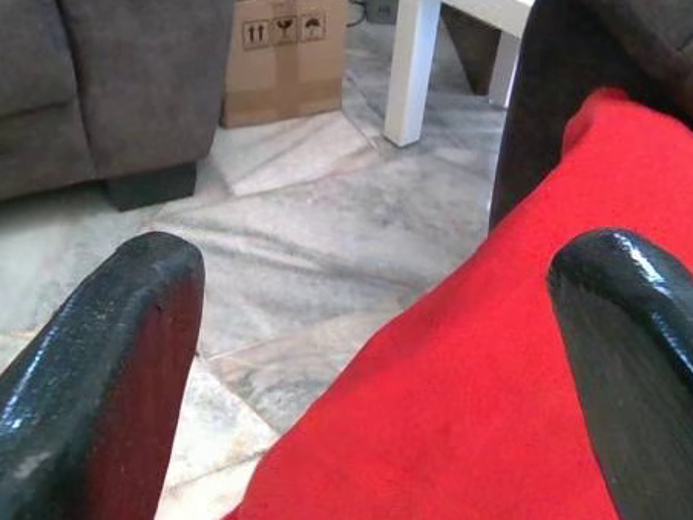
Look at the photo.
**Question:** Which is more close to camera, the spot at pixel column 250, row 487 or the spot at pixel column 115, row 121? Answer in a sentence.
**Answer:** Of the two, the spot at pixel column 250, row 487 and the spot at pixel column 115, row 121, the one nearest the camera is the spot at pixel column 250, row 487.

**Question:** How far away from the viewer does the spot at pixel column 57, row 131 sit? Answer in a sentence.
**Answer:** The camera sees the spot at pixel column 57, row 131 at a depth of 0.785 meters.

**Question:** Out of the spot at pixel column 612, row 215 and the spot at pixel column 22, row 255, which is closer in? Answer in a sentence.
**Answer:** Out of the spot at pixel column 612, row 215 and the spot at pixel column 22, row 255, closest to the camera is the spot at pixel column 612, row 215.

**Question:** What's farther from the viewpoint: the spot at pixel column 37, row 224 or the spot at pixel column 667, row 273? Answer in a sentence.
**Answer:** Of the pair the spot at pixel column 37, row 224 and the spot at pixel column 667, row 273, the one farther out is the spot at pixel column 37, row 224.

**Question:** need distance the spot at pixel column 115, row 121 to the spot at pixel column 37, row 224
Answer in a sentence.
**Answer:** The spot at pixel column 37, row 224 lies at a distance from the spot at pixel column 115, row 121 of about 0.219 meters.

